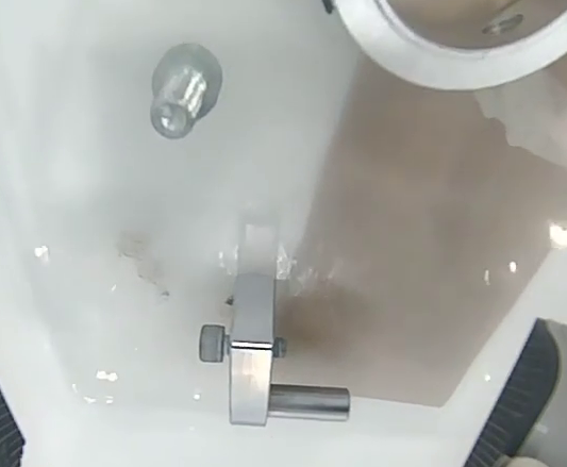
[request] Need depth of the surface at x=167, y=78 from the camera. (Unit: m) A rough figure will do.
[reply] Roughly 0.10 m.
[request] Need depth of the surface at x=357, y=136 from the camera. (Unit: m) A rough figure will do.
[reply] Roughly 0.12 m.
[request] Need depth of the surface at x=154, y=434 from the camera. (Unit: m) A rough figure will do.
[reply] Roughly 0.18 m.
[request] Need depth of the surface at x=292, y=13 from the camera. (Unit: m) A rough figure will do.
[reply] Roughly 0.10 m.
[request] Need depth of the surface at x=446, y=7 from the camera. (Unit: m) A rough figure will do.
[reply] Roughly 0.10 m.
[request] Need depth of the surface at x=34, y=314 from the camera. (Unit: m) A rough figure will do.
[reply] Roughly 0.14 m.
